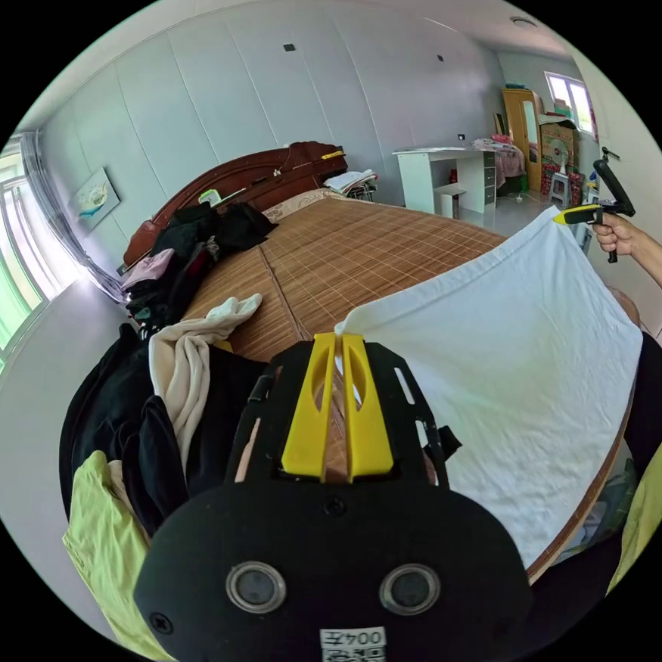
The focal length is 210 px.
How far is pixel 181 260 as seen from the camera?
1279 millimetres

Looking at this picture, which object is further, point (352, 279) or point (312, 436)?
point (352, 279)

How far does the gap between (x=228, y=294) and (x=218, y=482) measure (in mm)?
950

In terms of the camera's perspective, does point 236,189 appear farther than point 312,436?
Yes

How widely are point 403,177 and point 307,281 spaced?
2.246 metres

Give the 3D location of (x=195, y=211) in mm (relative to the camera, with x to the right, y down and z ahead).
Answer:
(-1177, -1048, 1479)

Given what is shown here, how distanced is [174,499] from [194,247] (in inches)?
65.89

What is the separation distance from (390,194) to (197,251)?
2664 mm

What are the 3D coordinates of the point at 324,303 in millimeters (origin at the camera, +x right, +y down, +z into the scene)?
(-21, -95, 719)

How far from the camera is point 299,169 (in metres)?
1.998

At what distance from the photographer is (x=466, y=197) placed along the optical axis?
2.461 meters

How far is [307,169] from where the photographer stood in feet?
6.655

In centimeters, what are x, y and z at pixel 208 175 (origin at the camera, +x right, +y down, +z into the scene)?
(-131.1, -166.8, 171.8)

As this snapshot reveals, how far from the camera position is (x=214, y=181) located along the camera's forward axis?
177.6 cm

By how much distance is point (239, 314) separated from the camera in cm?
71.2

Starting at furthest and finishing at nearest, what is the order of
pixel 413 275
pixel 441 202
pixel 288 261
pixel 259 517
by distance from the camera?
1. pixel 441 202
2. pixel 288 261
3. pixel 413 275
4. pixel 259 517

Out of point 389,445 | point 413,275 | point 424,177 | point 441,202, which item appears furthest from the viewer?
point 441,202

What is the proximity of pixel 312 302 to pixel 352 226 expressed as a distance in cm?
70.8

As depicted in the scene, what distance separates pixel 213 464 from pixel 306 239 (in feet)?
4.120

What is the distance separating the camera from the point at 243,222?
1.603 meters

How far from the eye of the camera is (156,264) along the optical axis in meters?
1.045

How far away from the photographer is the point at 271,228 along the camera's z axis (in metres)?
1.797
